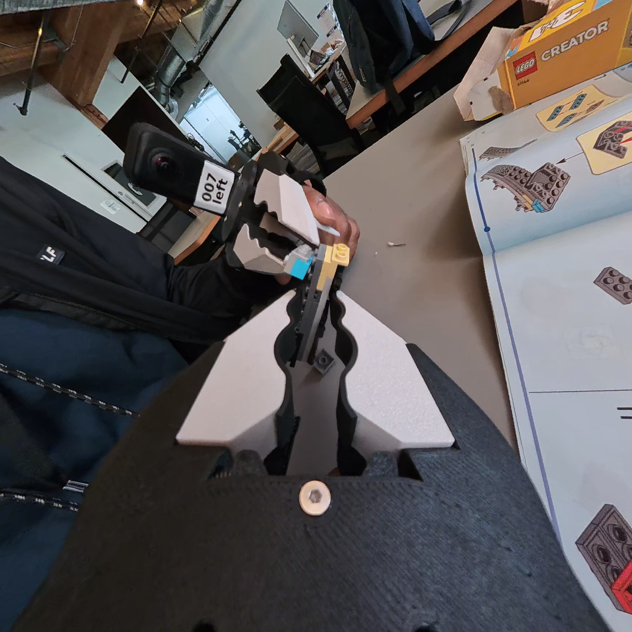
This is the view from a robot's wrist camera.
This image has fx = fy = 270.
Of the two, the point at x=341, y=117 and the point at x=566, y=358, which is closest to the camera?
The point at x=566, y=358 is closer.
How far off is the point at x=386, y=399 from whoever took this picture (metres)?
The point at x=386, y=399 sits about 0.075 m away.
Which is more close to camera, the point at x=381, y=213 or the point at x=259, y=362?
The point at x=259, y=362 is nearer.
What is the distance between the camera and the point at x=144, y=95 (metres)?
1.828 m, roughly.
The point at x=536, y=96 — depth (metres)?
It's 0.241 m away.
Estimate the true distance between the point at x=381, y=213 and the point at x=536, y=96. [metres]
My estimate is 0.163 m.
